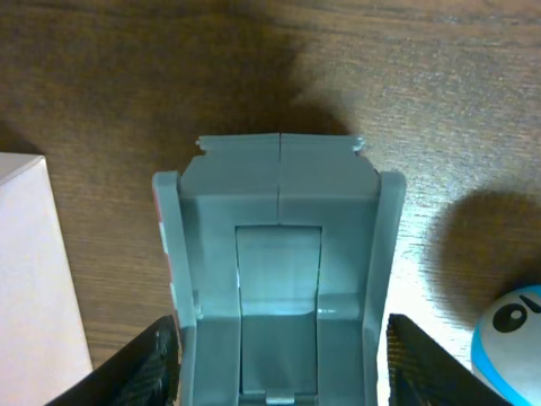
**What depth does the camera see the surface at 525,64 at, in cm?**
11.6

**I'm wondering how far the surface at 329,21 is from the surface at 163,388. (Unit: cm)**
11.2

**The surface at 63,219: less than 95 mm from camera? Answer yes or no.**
no

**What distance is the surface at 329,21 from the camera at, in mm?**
112

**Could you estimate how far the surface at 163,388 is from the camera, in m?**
0.086

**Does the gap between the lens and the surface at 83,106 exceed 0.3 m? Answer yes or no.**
no

